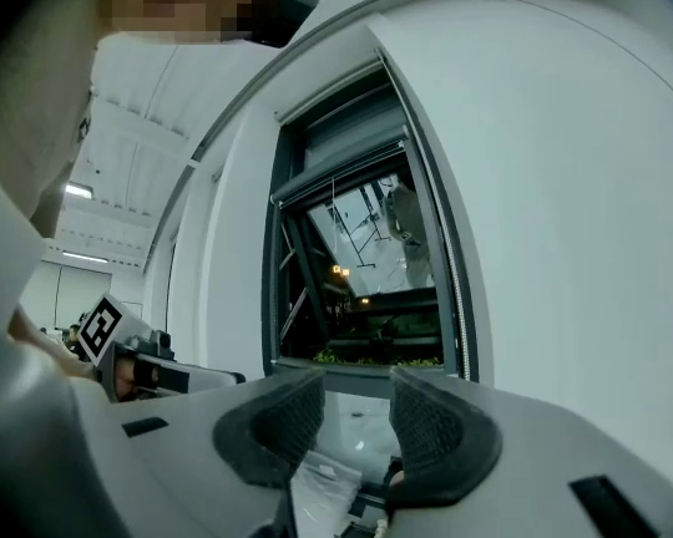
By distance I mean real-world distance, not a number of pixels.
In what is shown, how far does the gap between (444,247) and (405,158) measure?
412 millimetres

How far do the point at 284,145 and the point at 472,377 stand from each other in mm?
1551

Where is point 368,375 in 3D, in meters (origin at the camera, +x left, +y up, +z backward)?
(-0.095, -0.336, -0.536)

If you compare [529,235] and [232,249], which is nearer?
[529,235]

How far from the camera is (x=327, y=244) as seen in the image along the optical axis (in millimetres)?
1274

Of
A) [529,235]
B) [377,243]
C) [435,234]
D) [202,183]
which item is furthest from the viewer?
[202,183]

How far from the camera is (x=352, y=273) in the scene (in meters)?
1.358

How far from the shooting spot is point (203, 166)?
1.560 metres

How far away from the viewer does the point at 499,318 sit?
0.166 m

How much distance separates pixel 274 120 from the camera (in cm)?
113.2

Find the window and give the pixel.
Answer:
[364,287]

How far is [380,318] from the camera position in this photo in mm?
1205

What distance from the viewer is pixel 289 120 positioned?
3.742 feet

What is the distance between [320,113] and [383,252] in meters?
1.065

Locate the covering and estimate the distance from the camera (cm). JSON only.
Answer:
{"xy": [342, 160], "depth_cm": 73.6}

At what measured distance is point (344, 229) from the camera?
4.116 ft

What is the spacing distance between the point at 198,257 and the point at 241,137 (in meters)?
1.056

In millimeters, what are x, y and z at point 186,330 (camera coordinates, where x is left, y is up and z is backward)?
(1192, -465, -1256)

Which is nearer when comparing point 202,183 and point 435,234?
point 435,234
